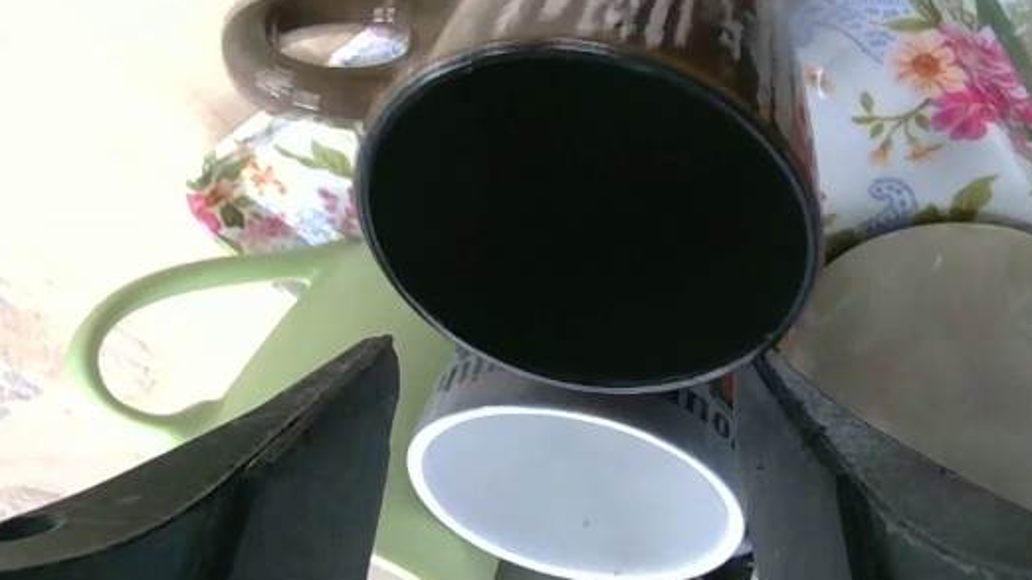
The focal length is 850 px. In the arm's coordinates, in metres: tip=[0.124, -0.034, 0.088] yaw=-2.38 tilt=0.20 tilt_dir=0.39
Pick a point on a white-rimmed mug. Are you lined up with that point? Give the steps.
White-rimmed mug: at (581, 482)
Spot straight below the gripper: (565, 360)
Error right in the image ≈ 0.004 m
Error up in the image ≈ -0.029 m
Image right, in the arm's axes = (cos(yaw), sin(yaw)) = (cos(-2.38), sin(-2.38)) = (-0.724, -0.690)
Image up, in the arm's axes = (-sin(yaw), cos(yaw)) = (0.690, -0.724)
Move = error right × image right + error up × image up = 0.004 × (-0.724, -0.690) + (-0.029) × (0.690, -0.724) = (-0.023, 0.018) m
Target = tip + move = (0.124, -0.034) + (-0.023, 0.018) = (0.101, -0.016) m
Length of the move = √((-0.023)² + 0.018²) = 0.029 m
Lined up (within 0.02 m)? 0.029 ≥ 0.02, so no
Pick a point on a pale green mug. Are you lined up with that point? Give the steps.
Pale green mug: at (313, 323)
Spot straight below the gripper: (565, 360)
Error right in the image ≈ -0.070 m
Error up in the image ≈ -0.042 m, ignoring height (the point only appears above the landing spot because of the viewpoint)
Image right, in the arm's axes = (cos(yaw), sin(yaw)) = (cos(-2.38), sin(-2.38)) = (-0.724, -0.690)
Image up, in the arm's axes = (-sin(yaw), cos(yaw)) = (0.690, -0.724)
Move = error right × image right + error up × image up = -0.070 × (-0.724, -0.690) + (-0.042) × (0.690, -0.724) = (0.022, 0.079) m
Target = tip + move = (0.124, -0.034) + (0.022, 0.079) = (0.146, 0.045) m
Length of the move = √(0.022² + 0.079²) = 0.082 m
Lined up (within 0.02 m)? 0.082 ≥ 0.02, so no
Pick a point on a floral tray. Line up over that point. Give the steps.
Floral tray: at (928, 115)
Spot straight below the gripper: (565, 360)
Error right in the image ≈ 0.067 m
Error up in the image ≈ 0.005 m
Image right, in the arm's axes = (cos(yaw), sin(yaw)) = (cos(-2.38), sin(-2.38)) = (-0.724, -0.690)
Image up, in the arm's axes = (-sin(yaw), cos(yaw)) = (0.690, -0.724)
Move = error right × image right + error up × image up = 0.067 × (-0.724, -0.690) + 0.005 × (0.690, -0.724) = (-0.045, -0.050) m
Target = tip + move = (0.124, -0.034) + (-0.045, -0.050) = (0.079, -0.084) m
Length of the move = √((-0.045)² + (-0.050)²) = 0.067 m
Already lined up (within 0.02 m)? 0.067 ≥ 0.02, so no
